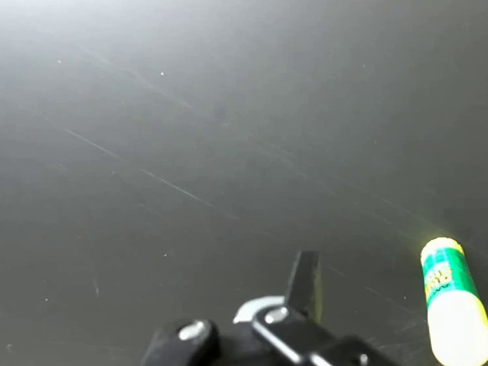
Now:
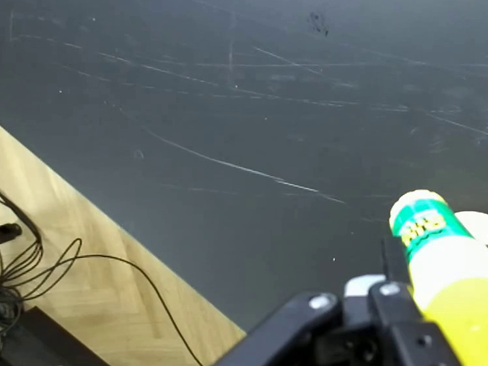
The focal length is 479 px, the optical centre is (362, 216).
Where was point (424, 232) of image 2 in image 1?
moved
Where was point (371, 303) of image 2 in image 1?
on the gripper
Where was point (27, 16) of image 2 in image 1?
out of view
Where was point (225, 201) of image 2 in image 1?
out of view
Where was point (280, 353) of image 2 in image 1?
on the gripper
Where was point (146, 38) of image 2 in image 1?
out of view
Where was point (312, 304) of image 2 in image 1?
on the gripper
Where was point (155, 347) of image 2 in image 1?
out of view
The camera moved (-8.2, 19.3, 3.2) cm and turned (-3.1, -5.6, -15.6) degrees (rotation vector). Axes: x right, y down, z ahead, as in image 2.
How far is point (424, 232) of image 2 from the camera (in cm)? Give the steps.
In image 1: it moved, so can't triangulate
Depth by eye ≈ 16.1 cm
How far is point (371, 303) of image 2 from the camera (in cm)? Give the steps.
In image 1: it moves with the camera, so can't triangulate
Depth by eye ≈ 12.2 cm
